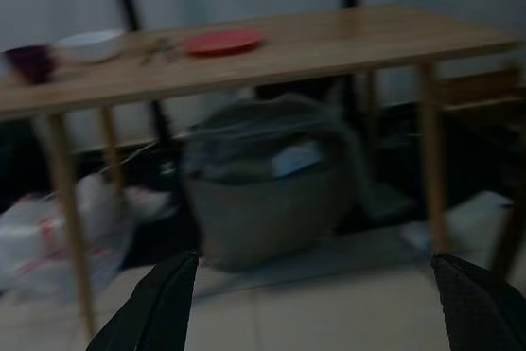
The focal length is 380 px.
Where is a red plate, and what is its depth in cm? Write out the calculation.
Location: (222, 41)
Edges: (182, 47), (264, 39)
Span in pixels = sqrt((264 - 182)**2 + (47 - 39)**2) = 82 px
Physical span ~ 18.8 cm
Distance = focal length * physical span / span in pixels = 380 * 18.8 / 82 = 87.1 cm
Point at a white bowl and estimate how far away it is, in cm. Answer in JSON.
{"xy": [91, 43], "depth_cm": 84.2}
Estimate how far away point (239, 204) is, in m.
1.00
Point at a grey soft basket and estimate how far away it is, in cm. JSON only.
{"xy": [271, 196], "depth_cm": 97.7}
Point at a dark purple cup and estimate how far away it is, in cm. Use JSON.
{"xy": [28, 61], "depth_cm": 74.8}
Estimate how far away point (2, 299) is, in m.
1.22
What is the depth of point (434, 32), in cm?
81.5
